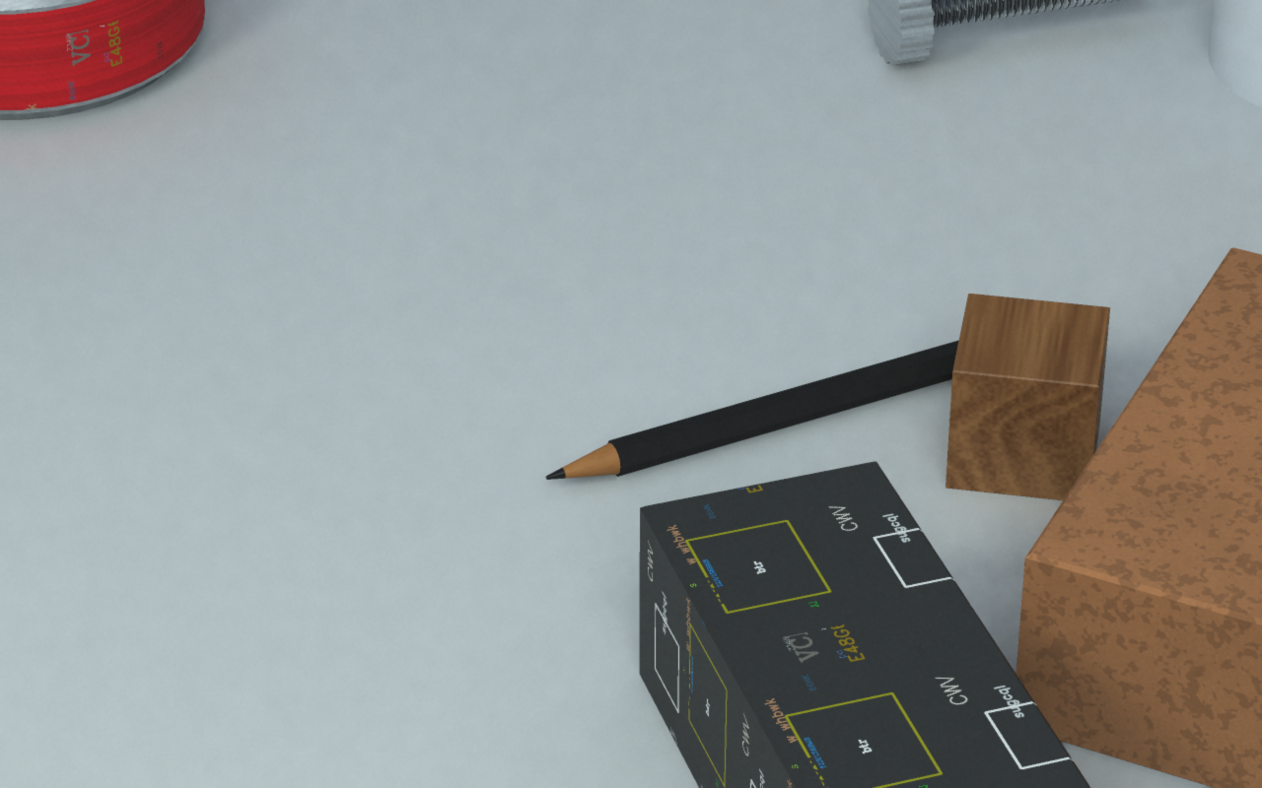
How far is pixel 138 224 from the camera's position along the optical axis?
2.667 feet

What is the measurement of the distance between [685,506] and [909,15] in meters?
0.232

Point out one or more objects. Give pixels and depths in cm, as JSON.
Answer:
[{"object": "block", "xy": [1025, 395], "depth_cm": 71.5}]

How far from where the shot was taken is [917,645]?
0.626 meters

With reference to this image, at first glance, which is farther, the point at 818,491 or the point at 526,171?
the point at 526,171

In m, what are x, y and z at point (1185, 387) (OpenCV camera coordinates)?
(0.104, -0.001, 0.690)

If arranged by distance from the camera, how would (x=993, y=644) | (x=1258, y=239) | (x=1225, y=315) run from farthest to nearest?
1. (x=1258, y=239)
2. (x=1225, y=315)
3. (x=993, y=644)

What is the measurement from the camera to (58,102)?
33.26 inches

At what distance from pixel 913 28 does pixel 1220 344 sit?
0.180m

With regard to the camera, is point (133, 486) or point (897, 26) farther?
point (897, 26)

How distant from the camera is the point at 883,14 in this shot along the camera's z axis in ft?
2.846

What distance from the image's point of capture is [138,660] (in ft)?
2.252

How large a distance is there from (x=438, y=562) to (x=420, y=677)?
0.035 meters

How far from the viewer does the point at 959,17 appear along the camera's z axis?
0.868 m

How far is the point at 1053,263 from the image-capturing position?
0.800 meters

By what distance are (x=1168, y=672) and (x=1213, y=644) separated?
11 mm

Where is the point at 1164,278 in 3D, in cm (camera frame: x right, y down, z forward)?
(11.6, -2.5, 79.5)

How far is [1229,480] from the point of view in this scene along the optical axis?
0.666 metres
